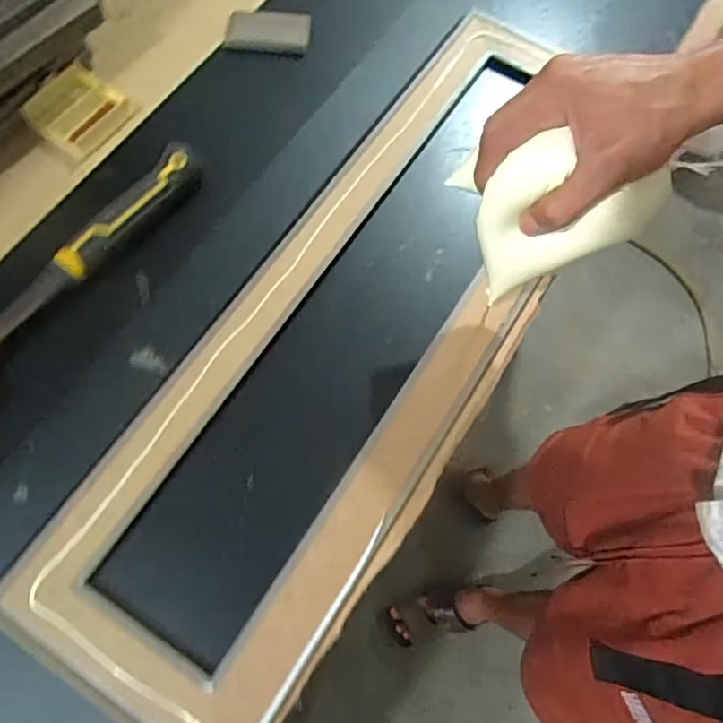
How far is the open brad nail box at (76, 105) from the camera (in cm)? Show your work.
Edge pixels: (45, 143), (105, 83)
Physical span: about 7.7 cm
Span in the image = sqrt((105 - 45)^2 + (143 - 83)^2) = 85 px
Focal length: about 530 px
Distance from the camera = focal length * physical span / span in the image = 530 * 7.7 / 85 = 48.0 cm
